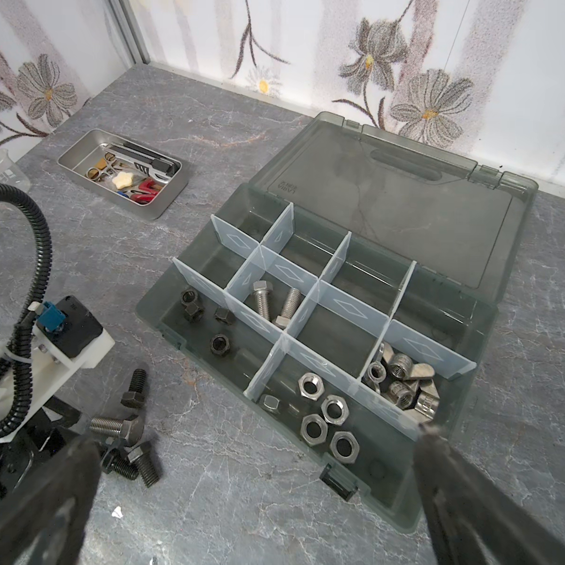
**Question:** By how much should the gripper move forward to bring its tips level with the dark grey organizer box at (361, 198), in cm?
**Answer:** 35.8 centimetres more.

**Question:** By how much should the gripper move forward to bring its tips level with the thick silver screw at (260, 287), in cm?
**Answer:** 24.8 centimetres more.

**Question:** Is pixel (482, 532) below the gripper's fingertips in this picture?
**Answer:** Yes.

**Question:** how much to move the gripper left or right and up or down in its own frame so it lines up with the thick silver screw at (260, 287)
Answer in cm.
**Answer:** Go 0.9 centimetres right and 8.2 centimetres down.

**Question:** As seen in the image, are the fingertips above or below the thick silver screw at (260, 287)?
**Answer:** The fingertips appear below the thick silver screw at (260, 287) in the image.

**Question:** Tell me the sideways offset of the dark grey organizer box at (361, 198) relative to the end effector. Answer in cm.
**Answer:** From here, 14.3 centimetres right.

